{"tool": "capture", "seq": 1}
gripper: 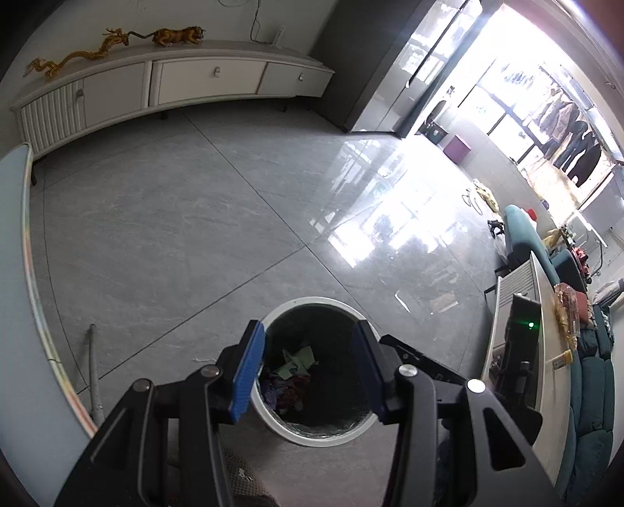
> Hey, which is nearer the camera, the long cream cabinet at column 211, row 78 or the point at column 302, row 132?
From the camera's viewpoint, the closer of the long cream cabinet at column 211, row 78 and the point at column 302, row 132 is the long cream cabinet at column 211, row 78.
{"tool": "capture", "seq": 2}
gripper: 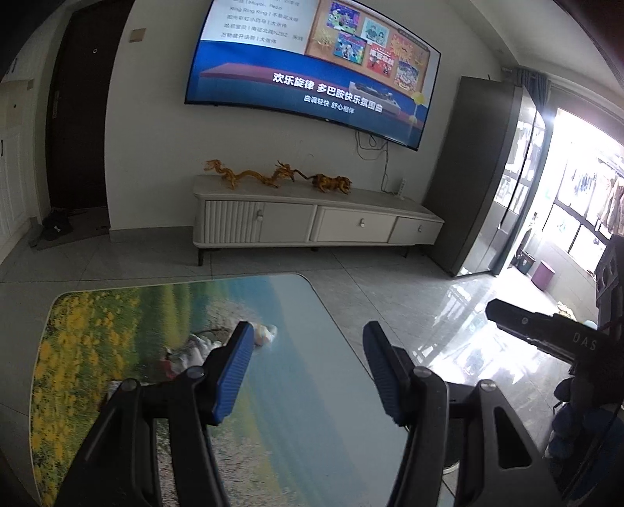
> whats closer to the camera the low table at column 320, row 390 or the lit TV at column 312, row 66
Between the low table at column 320, row 390 and the lit TV at column 312, row 66, the lens is nearest to the low table.
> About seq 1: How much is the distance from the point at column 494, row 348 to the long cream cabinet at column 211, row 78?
The point at column 494, row 348 and the long cream cabinet at column 211, row 78 are 1733mm apart.
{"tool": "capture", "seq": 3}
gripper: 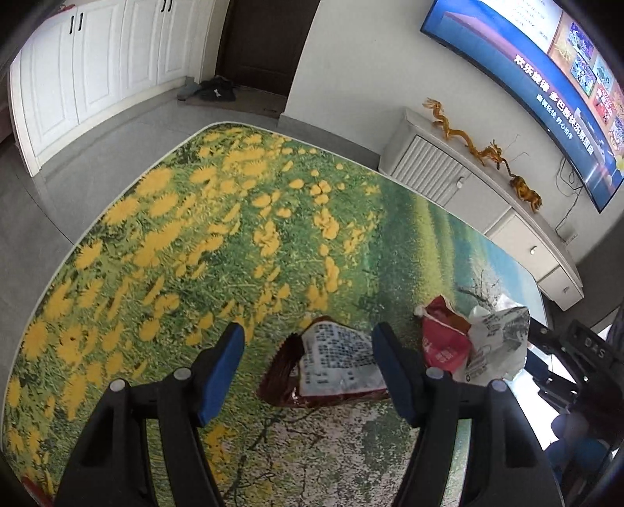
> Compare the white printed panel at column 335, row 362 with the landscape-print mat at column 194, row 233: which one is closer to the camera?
Depth-wise, of the white printed panel at column 335, row 362 and the landscape-print mat at column 194, row 233, the nearer is the white printed panel.
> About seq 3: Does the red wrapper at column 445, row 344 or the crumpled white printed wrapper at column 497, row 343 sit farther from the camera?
Depth comparison of the red wrapper at column 445, row 344 and the crumpled white printed wrapper at column 497, row 343: the farther is the red wrapper.
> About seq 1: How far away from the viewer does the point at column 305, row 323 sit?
The point at column 305, row 323 sits 438mm from the camera.
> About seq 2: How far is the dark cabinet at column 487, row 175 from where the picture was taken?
The z-distance from the camera to the dark cabinet at column 487, row 175 is 1349mm.
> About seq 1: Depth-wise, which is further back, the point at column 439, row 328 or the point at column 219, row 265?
Between the point at column 439, row 328 and the point at column 219, row 265, the object deeper in the scene is the point at column 439, row 328.
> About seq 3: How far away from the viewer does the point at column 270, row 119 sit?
The camera depth at the point at column 270, row 119 is 1290mm.
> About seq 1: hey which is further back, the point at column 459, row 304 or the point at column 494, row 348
Comparing how far the point at column 459, row 304 and the point at column 494, row 348 are from the camera, the farther is the point at column 459, row 304.
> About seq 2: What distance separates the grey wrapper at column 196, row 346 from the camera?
The z-distance from the camera to the grey wrapper at column 196, row 346 is 262mm.
